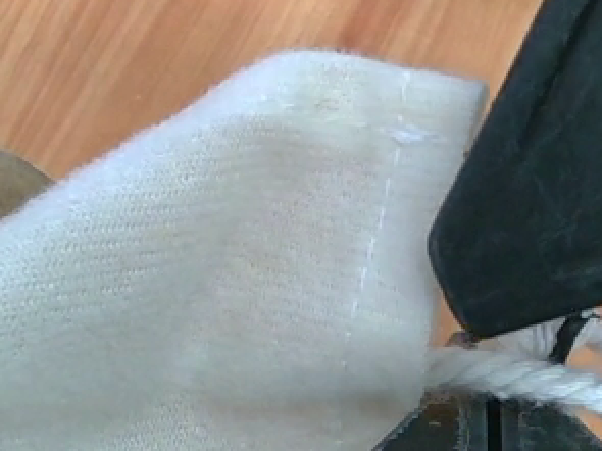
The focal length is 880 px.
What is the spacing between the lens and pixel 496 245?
0.088 metres

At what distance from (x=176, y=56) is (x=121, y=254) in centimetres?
19.6

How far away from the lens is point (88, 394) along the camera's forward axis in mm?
96

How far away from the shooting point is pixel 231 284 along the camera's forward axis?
3.89 inches

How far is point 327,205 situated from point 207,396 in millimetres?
25

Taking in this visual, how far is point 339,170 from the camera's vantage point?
0.325 feet

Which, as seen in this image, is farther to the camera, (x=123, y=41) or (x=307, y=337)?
(x=123, y=41)

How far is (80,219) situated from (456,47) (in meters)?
0.210

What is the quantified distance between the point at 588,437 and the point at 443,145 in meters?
0.037

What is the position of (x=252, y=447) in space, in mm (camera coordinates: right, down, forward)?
(-5, 25, 103)

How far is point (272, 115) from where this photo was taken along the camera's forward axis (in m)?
0.097

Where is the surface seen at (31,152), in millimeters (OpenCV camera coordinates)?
(-72, -20, 266)

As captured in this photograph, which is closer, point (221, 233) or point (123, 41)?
point (221, 233)

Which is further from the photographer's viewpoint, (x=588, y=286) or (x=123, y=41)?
(x=123, y=41)

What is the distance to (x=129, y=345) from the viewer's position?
0.096 meters

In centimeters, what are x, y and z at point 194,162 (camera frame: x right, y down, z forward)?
(-1.0, -0.6, 9.6)

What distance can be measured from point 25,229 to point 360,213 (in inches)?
1.31

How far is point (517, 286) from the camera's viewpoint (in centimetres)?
8.8

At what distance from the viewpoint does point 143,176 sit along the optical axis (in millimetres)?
95

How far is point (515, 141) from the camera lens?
3.27 inches
